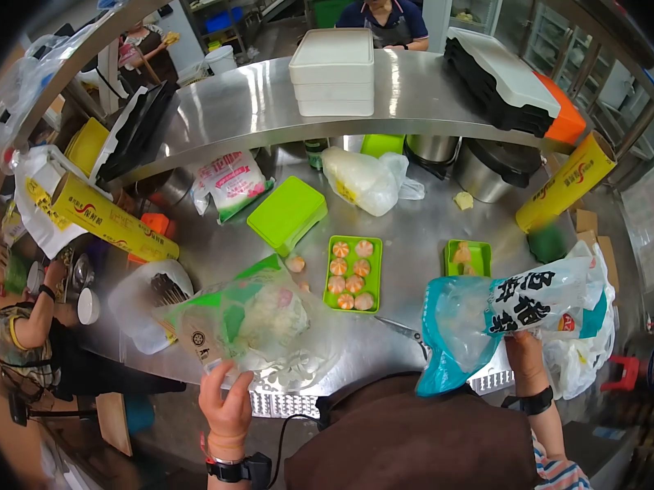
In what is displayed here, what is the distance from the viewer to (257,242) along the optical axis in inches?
24.93

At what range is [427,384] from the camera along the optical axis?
0.29m

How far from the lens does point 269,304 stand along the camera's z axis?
1.812 ft

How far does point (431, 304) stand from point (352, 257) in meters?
0.24

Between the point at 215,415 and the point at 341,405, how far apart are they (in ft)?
0.77

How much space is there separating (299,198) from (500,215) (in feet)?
1.83

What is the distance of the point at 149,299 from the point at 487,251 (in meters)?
0.85

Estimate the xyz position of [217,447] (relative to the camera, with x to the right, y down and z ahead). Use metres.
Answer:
(-0.165, 0.295, 0.254)

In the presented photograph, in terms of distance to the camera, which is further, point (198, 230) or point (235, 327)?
point (198, 230)

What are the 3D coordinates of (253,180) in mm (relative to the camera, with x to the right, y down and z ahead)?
(-188, -165, 607)

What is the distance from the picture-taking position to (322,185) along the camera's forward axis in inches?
28.30

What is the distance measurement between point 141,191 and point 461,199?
104.6 centimetres

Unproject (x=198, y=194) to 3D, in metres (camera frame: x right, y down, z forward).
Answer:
(-0.372, -0.150, 0.653)

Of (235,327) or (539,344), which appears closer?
(539,344)

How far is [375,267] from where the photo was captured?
0.56m

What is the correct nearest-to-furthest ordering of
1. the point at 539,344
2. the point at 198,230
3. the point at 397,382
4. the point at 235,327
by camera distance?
the point at 539,344 < the point at 397,382 < the point at 235,327 < the point at 198,230

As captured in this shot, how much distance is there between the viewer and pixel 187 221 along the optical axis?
2.220ft

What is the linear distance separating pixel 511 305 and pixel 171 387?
1.73 metres

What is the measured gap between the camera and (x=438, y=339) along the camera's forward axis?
1.033 feet

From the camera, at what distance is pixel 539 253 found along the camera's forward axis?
0.51m

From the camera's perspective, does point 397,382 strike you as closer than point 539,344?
No

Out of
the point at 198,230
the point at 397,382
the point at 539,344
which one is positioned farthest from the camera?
the point at 198,230

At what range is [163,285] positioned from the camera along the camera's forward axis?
0.54 metres
